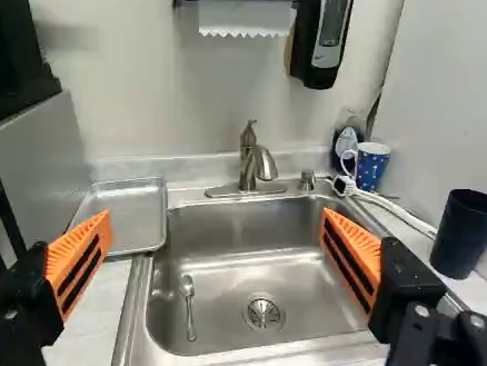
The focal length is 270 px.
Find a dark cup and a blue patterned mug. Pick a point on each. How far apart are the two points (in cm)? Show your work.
Dark cup: at (474, 216), depth ≈ 46.9 cm
Blue patterned mug: at (373, 156), depth ≈ 75.6 cm
Offset in the image plane ≈ 10.8 cm
Depth offset = 75.6 − 46.9 = 28.7 cm
Straight-line distance = √(offset in the image plane² + depth offset²) = √(10.8² + 28.7²) = 30.7 cm
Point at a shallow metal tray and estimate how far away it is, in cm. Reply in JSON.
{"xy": [135, 203], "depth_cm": 77.7}
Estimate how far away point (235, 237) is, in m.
0.820
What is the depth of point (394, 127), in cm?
75.9
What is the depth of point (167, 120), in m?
0.820
